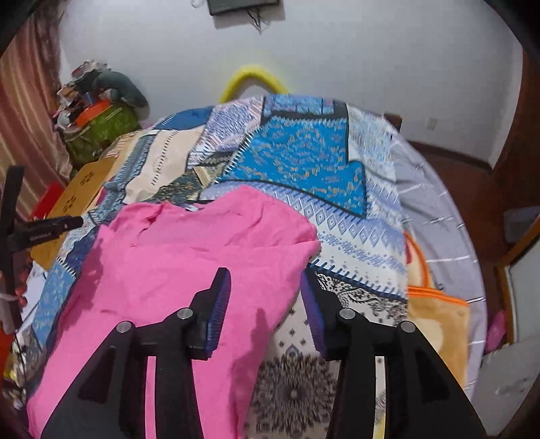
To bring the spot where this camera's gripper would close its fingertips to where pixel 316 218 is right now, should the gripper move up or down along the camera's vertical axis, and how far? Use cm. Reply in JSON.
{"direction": "up", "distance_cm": 4.4}

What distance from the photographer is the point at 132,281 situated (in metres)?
0.215

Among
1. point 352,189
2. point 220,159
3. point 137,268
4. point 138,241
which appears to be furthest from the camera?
point 220,159

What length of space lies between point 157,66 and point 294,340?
1668 mm

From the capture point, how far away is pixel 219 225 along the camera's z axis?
26.8 cm

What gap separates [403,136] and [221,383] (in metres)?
1.671

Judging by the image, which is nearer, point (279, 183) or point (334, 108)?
point (279, 183)

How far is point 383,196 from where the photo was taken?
1.035 ft

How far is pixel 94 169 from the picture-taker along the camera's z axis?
0.645 metres

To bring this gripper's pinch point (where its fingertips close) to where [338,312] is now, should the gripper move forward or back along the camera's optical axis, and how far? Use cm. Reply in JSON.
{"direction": "back", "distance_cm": 5.4}

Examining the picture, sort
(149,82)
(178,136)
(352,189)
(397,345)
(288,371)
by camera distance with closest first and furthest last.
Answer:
(397,345) < (288,371) < (352,189) < (178,136) < (149,82)

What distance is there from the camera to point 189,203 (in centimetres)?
33.3

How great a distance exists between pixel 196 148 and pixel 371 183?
15.89 inches

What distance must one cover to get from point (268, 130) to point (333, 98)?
3.208 ft

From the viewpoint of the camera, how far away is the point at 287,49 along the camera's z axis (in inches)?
35.22

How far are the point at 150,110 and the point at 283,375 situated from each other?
181.5cm

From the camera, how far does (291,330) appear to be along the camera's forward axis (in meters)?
0.195

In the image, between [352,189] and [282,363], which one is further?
[352,189]

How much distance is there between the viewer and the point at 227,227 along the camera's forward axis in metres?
0.264

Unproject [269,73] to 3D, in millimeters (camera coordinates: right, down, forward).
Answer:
(34, -921, 1039)

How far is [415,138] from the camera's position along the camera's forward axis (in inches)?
45.36

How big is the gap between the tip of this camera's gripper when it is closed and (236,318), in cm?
8.3

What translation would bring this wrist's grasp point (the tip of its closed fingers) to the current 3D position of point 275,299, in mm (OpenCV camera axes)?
(10, 35, 61)

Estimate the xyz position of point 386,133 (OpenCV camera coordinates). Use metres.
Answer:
(0.310, -0.229, 0.426)

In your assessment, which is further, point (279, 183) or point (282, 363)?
point (279, 183)

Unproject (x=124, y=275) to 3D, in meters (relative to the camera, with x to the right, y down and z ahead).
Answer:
(-0.183, 0.068, 0.223)

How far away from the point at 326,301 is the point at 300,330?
0.135 meters
